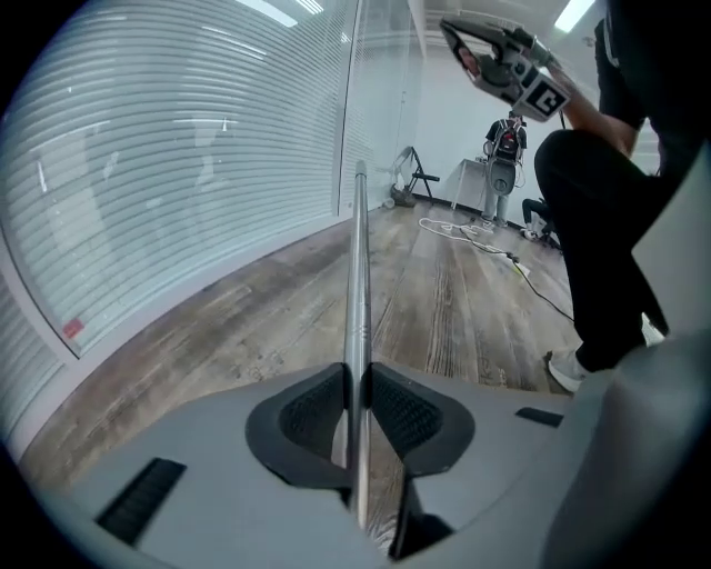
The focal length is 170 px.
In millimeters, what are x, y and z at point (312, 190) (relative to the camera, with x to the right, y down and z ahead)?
(-179, -395, 646)

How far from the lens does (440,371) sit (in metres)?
0.233

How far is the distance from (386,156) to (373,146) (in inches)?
12.08

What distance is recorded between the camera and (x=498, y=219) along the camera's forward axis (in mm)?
1781

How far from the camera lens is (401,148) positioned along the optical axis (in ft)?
4.984

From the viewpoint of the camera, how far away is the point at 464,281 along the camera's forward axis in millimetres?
477

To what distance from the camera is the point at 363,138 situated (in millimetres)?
809

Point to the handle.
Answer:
(358, 278)

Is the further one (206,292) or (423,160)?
(423,160)

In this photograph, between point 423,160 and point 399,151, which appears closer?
point 399,151

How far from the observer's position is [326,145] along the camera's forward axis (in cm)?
60.3

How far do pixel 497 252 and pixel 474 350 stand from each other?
30.67 inches

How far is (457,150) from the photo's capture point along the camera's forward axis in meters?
1.920

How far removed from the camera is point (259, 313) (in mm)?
297

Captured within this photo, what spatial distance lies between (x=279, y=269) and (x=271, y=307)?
0.491 feet

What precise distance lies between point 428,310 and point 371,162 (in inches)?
43.91

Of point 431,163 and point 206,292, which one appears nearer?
point 206,292

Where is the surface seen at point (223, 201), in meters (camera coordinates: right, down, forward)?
(-0.338, -0.212, 0.342)
